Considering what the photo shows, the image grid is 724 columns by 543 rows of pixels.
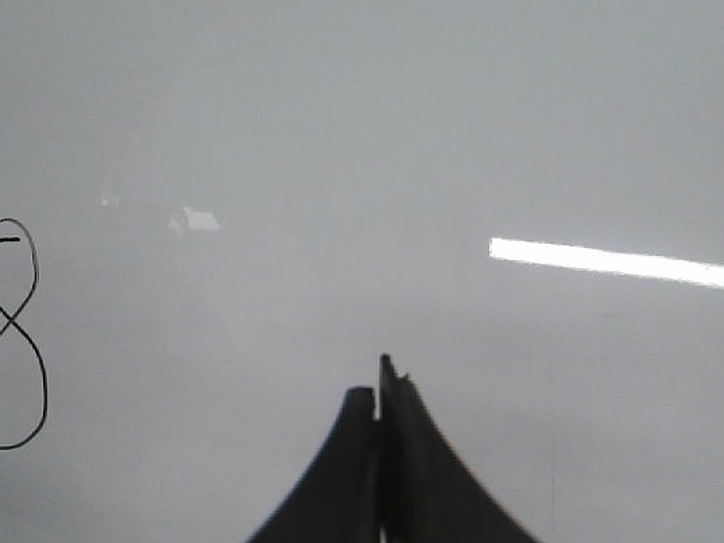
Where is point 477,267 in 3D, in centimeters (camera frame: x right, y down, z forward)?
(6.4, -0.2, 36.8)

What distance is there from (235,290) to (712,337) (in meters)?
0.27

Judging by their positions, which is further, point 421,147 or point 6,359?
point 6,359

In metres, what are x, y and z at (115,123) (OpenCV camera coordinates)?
(-0.161, -0.097, 0.435)

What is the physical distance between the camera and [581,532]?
343 millimetres

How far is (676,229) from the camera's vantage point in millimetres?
341

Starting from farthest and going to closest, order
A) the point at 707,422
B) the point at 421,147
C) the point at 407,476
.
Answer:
the point at 421,147
the point at 707,422
the point at 407,476

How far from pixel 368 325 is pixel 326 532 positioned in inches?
12.27

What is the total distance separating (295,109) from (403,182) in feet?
0.27

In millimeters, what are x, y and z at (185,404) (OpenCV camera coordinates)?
(-109, 82, 415)

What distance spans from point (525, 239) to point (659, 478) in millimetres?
138

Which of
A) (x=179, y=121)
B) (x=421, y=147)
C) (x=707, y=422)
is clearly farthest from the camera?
(x=179, y=121)

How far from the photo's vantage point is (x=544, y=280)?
1.173 ft

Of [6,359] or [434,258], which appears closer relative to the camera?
[434,258]

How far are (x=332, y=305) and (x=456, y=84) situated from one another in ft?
0.48

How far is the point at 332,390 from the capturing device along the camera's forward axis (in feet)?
1.27

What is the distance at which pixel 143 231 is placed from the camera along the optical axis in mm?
428

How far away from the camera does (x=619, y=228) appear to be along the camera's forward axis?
0.35 meters

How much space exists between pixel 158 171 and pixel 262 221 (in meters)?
0.08

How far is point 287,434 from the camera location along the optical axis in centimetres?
39.5

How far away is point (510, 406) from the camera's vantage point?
1.176 ft

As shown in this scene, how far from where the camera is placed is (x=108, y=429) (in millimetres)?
430
